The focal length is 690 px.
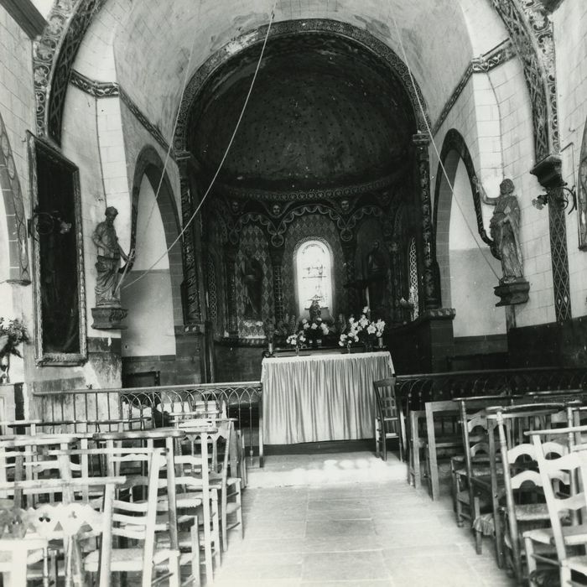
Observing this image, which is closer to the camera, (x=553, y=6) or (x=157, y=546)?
(x=157, y=546)

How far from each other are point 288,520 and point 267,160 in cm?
1158

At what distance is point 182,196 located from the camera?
12.7 meters

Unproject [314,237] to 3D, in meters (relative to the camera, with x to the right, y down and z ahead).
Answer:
(0.49, -1.33, 16.44)

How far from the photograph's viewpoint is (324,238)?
1644 centimetres

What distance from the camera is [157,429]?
3.88 meters

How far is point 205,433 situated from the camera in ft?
13.1

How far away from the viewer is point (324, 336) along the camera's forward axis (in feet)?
49.7

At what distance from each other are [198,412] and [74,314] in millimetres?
3188

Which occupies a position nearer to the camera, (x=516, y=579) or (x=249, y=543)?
(x=516, y=579)

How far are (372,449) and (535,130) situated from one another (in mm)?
4206

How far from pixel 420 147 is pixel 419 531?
877 cm

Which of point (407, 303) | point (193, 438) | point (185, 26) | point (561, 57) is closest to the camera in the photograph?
point (193, 438)

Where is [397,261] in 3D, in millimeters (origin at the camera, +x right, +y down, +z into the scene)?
(2227, -694, 14828)

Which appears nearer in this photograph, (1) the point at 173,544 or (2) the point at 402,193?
(1) the point at 173,544

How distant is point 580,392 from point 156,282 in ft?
29.4

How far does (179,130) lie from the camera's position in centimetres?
1270

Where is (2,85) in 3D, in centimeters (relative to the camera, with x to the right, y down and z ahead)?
(-292, -209, 693)

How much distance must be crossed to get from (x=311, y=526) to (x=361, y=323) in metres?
5.90

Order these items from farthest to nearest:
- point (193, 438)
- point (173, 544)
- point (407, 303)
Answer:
1. point (407, 303)
2. point (193, 438)
3. point (173, 544)

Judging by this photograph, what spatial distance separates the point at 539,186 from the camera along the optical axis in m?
8.27

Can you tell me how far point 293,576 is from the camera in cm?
398

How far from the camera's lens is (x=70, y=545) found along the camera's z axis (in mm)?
2471
